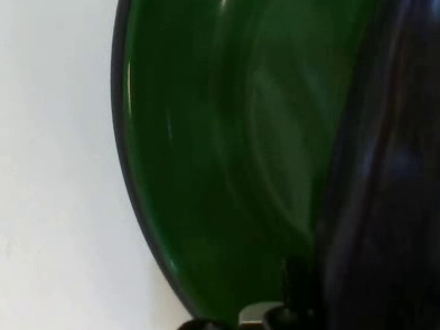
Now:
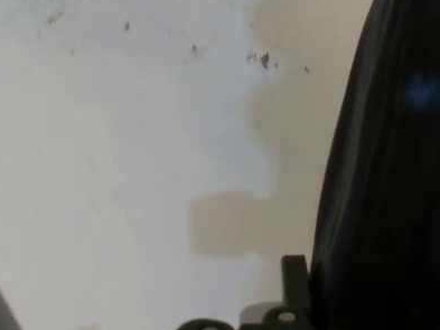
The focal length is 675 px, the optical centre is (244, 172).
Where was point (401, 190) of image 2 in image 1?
moved
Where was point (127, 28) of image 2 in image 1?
out of view
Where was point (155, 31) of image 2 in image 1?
out of view
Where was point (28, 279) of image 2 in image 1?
out of view
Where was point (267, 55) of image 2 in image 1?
out of view
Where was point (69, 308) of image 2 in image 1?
out of view
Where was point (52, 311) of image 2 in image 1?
out of view
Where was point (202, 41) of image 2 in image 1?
out of view
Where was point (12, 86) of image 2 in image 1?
out of view
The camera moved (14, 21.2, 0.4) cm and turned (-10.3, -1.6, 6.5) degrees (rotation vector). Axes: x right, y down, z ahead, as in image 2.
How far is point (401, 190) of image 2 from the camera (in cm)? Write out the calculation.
Match in image 1: it moved, so can't triangulate
Depth ≈ 14.9 cm
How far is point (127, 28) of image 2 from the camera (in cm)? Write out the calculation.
Match in image 1: out of view, so can't triangulate
Depth ≈ 28.7 cm
